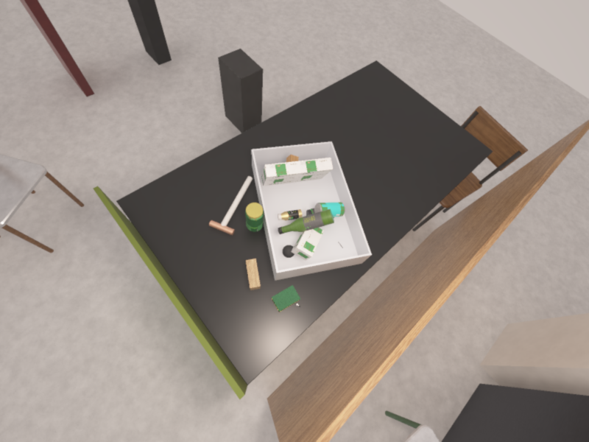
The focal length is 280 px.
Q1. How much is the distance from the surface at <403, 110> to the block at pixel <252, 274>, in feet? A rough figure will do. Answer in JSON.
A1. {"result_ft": 4}

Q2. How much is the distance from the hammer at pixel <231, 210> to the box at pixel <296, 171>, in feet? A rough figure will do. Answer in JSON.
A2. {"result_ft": 1}

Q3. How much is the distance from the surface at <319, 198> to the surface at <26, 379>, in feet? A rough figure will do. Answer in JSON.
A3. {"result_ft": 7}

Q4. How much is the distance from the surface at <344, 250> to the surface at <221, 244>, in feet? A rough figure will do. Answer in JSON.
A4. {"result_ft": 2}

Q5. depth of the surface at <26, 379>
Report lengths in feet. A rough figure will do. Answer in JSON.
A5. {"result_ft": 5}

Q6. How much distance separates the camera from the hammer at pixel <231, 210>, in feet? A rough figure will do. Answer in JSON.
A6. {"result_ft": 4}

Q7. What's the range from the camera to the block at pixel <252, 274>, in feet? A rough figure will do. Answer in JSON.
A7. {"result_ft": 4}

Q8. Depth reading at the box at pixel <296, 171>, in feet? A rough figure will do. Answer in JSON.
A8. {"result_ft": 4}

